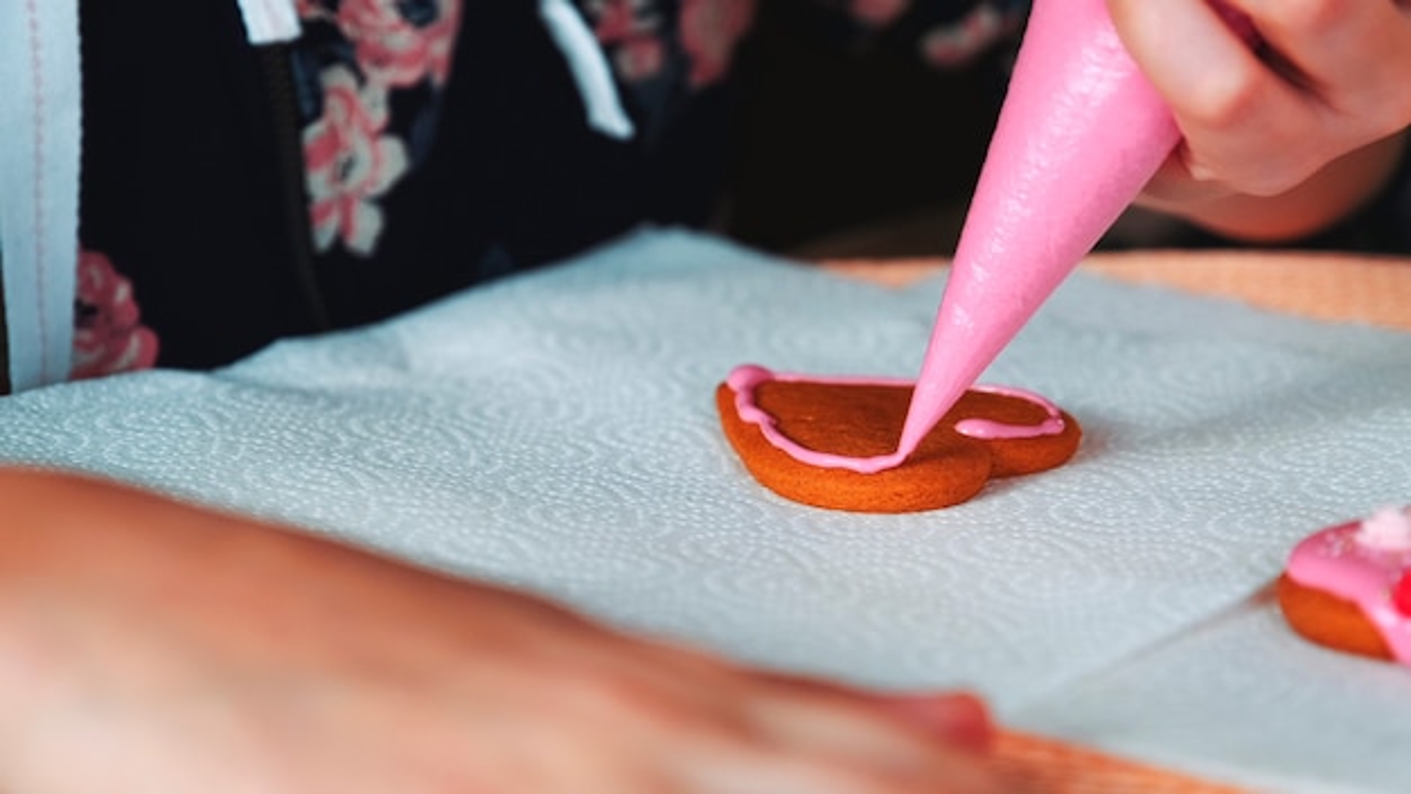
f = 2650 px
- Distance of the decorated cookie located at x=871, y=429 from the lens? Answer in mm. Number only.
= 531
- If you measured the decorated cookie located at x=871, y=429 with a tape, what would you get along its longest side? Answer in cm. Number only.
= 7.0
